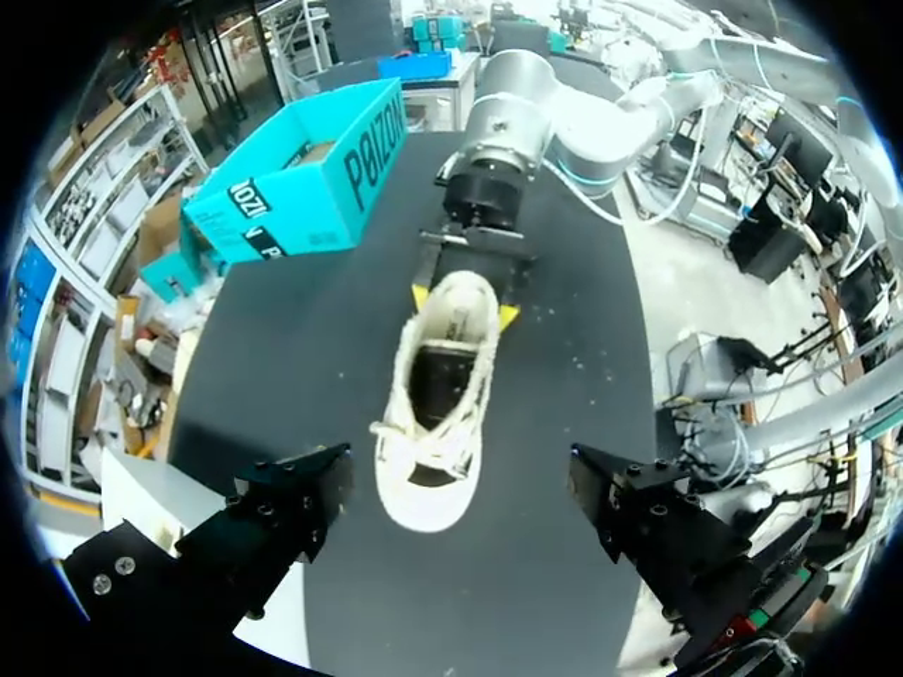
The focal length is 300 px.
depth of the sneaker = 9 inches
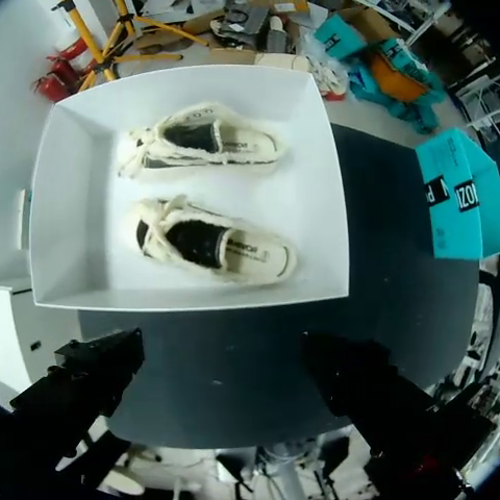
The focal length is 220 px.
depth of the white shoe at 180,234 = 11 inches
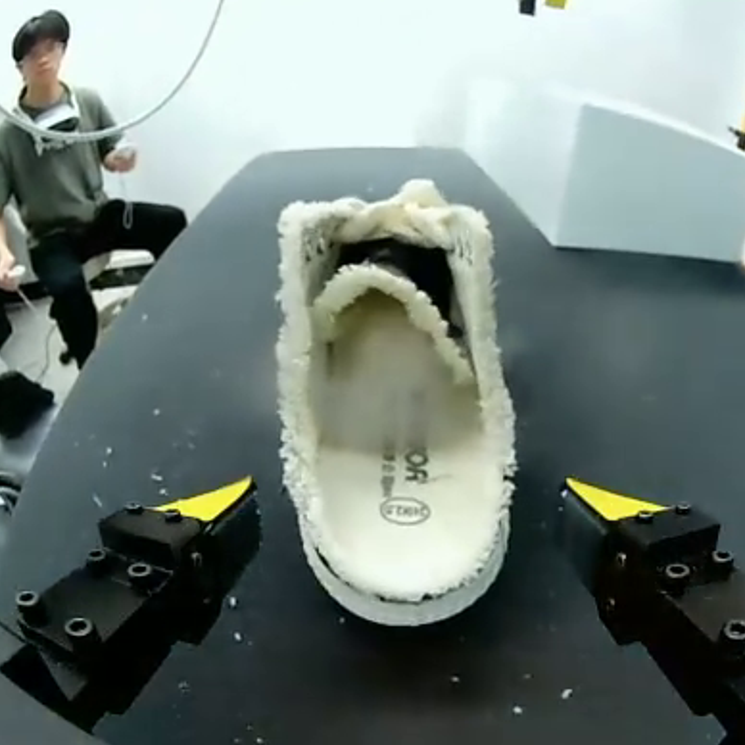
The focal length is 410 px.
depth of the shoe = 7 inches
